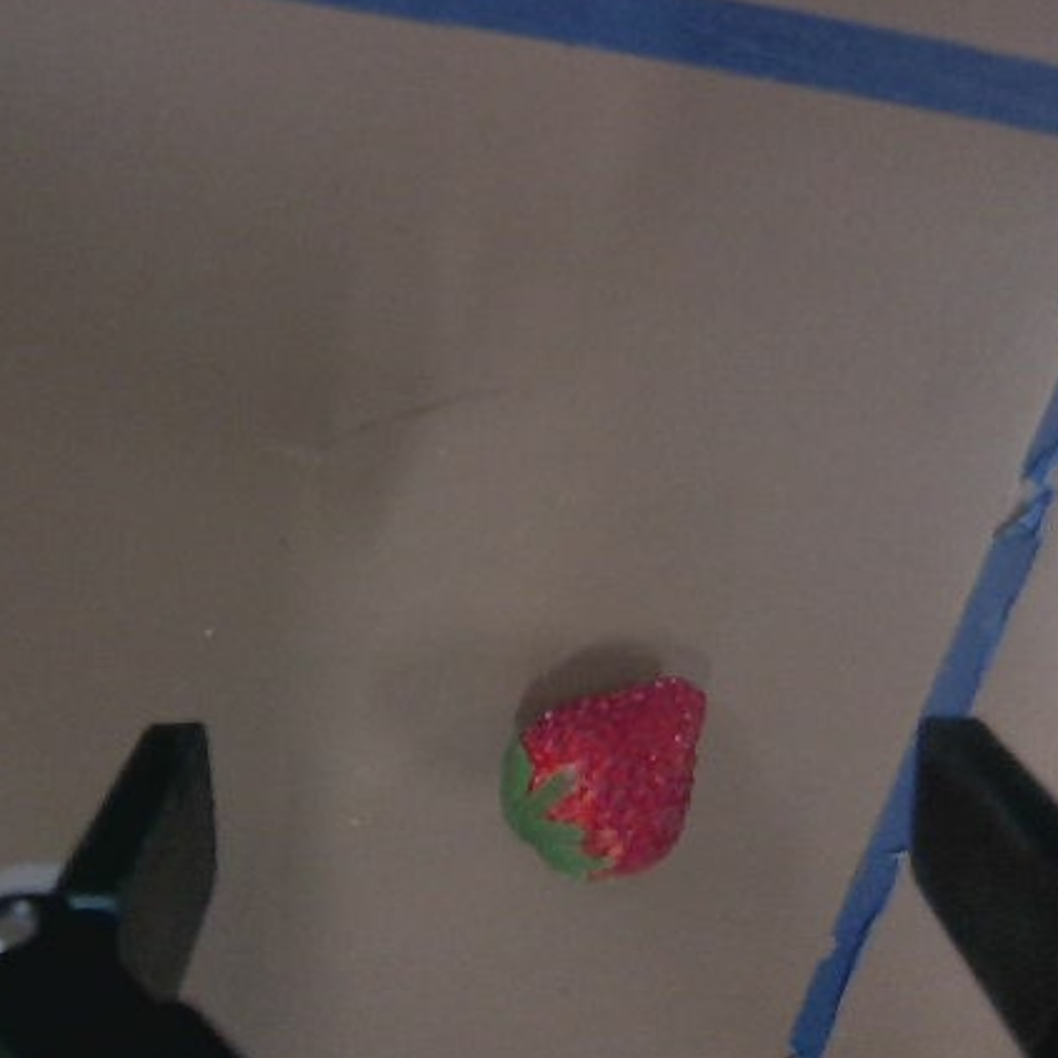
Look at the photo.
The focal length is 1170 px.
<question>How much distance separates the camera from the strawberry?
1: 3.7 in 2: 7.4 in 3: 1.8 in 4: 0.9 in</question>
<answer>2: 7.4 in</answer>
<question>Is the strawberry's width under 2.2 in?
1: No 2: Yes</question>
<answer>2: Yes</answer>
